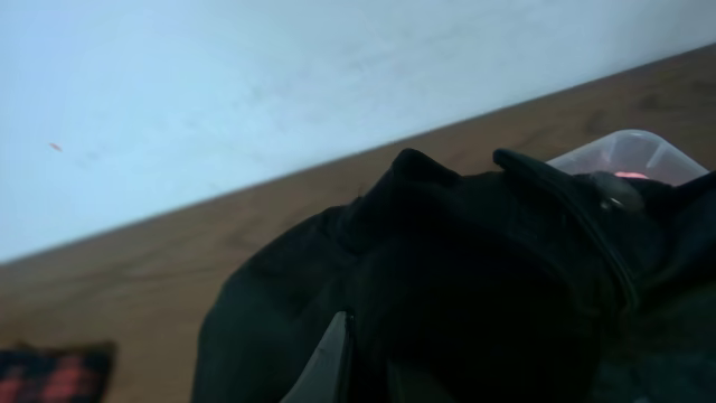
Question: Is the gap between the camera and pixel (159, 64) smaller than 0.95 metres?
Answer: yes

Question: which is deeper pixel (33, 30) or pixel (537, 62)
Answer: pixel (537, 62)

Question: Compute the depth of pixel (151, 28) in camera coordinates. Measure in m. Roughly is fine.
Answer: 0.39

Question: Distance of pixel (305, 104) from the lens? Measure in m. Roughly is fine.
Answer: 0.49

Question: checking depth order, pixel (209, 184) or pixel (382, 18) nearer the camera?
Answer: pixel (382, 18)

